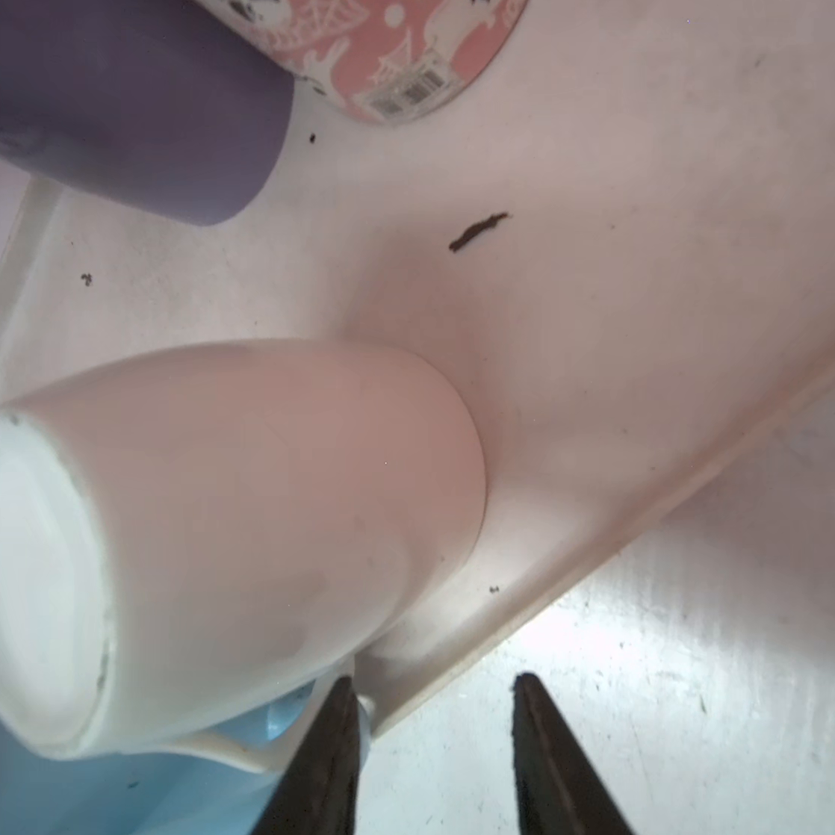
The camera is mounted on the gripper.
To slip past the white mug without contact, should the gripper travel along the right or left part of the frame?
right
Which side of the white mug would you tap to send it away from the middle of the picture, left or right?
right
